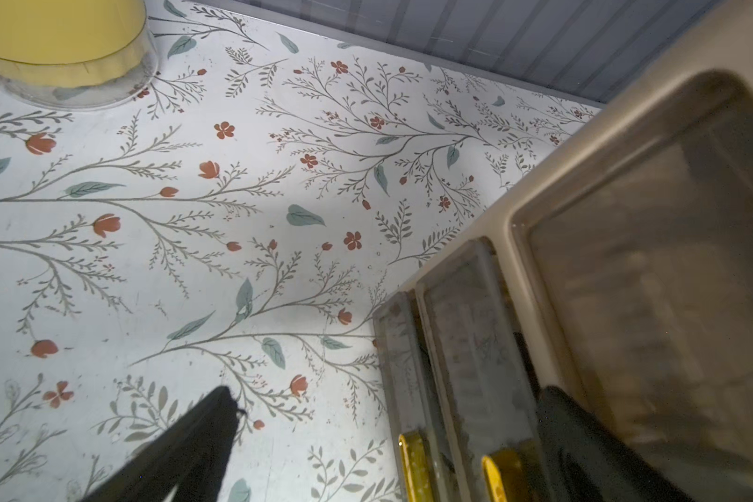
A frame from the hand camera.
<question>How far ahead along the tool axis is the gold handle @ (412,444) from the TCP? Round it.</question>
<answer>4 centimetres</answer>
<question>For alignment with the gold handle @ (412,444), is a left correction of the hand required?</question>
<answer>No</answer>
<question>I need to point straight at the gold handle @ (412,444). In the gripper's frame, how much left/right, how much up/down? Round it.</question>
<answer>1 centimetre right / 8 centimetres down</answer>
